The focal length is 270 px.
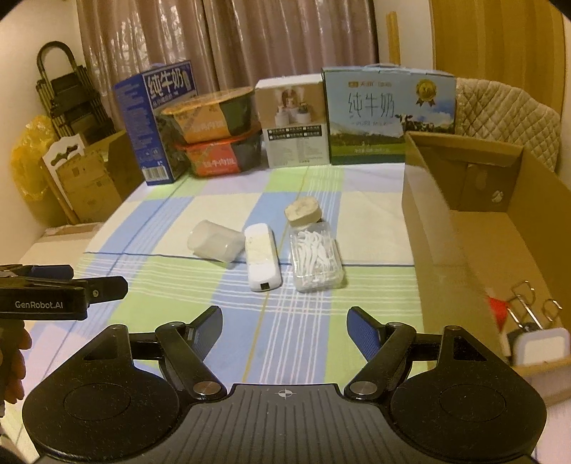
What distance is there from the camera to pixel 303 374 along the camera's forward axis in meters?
0.230

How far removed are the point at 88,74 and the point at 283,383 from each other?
2.262 meters

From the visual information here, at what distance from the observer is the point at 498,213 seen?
346 mm

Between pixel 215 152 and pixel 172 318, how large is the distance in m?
0.355

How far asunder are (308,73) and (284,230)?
3.971 ft

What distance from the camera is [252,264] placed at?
1.094ft

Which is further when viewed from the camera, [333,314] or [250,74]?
[250,74]

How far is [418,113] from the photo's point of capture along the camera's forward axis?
1.414ft

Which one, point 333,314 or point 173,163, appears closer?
point 333,314

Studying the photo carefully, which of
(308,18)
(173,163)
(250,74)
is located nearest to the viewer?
(173,163)

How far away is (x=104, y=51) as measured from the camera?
1120 millimetres

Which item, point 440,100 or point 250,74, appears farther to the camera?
point 250,74

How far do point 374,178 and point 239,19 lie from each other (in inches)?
49.12

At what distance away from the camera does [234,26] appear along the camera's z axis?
1.032 metres

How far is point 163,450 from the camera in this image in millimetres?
35

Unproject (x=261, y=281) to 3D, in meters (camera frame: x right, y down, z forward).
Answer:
(-0.028, 0.040, 0.313)

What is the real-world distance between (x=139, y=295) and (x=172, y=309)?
2.78 inches

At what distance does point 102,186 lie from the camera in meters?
1.002

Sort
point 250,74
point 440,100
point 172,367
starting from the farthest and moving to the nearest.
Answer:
1. point 250,74
2. point 440,100
3. point 172,367

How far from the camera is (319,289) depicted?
1.008ft

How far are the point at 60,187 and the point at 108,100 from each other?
32.88 inches

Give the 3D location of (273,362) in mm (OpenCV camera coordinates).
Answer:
(-12, 112, 244)

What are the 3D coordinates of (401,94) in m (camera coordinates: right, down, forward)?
(0.219, -0.290, 0.410)
